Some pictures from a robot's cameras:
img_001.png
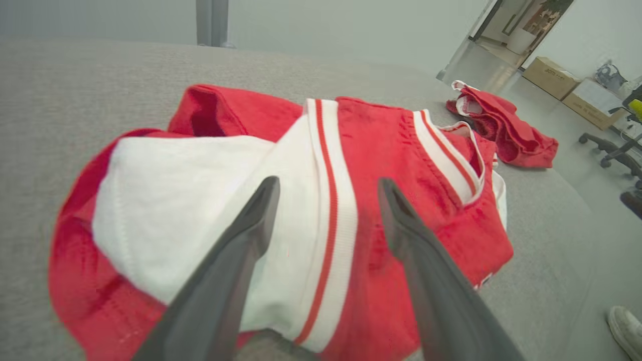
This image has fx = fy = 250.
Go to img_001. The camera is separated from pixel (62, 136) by 148 millimeters.
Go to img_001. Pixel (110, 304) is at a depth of 101 millimeters.
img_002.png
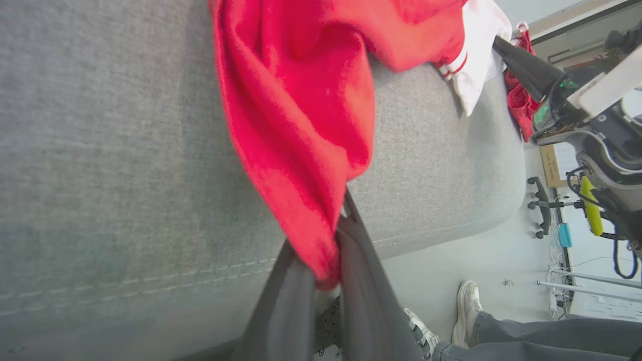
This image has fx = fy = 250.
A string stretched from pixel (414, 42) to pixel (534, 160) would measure 3208 millimeters.
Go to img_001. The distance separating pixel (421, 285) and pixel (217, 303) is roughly 54 millimeters.
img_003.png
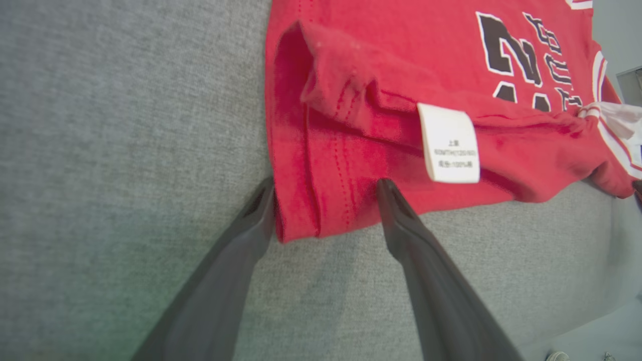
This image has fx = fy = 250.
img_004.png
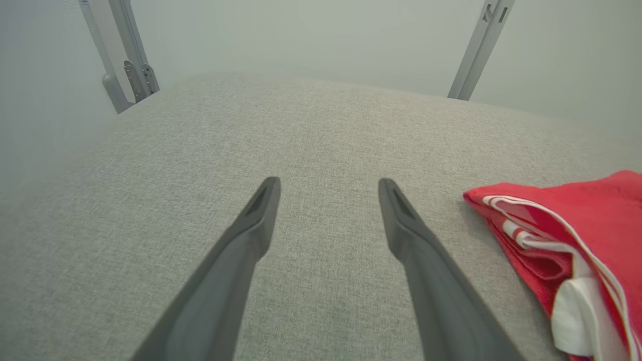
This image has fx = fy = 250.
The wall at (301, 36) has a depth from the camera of 685 millimeters.
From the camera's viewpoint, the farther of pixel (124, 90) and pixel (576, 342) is pixel (124, 90).
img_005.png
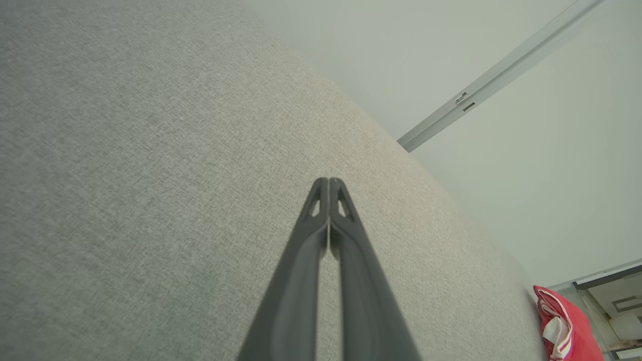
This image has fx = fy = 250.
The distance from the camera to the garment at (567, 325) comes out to 384 millimeters.
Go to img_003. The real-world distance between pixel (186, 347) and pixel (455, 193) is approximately 128 millimeters.
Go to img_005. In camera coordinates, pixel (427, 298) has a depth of 250 millimeters.
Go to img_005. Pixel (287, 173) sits 222 millimeters from the camera.
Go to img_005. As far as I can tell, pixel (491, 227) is 948 millimeters from the camera.
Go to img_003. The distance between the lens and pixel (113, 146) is 73 millimeters.
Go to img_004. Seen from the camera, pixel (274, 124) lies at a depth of 298 millimeters.
